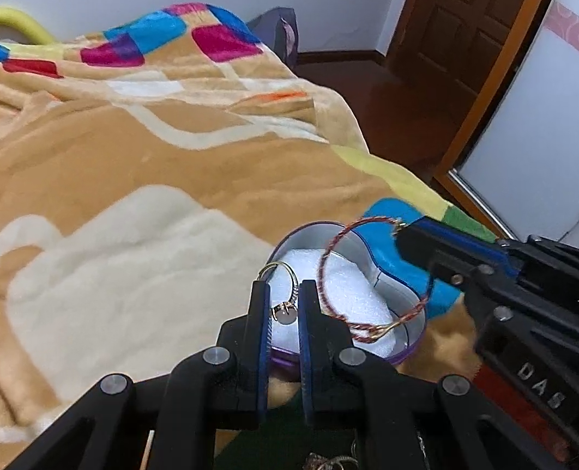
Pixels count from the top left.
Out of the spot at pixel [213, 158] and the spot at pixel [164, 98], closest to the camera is the spot at pixel [213, 158].
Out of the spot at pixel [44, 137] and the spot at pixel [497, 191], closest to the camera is the spot at pixel [44, 137].
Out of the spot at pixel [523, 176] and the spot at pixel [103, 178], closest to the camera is the spot at pixel [103, 178].
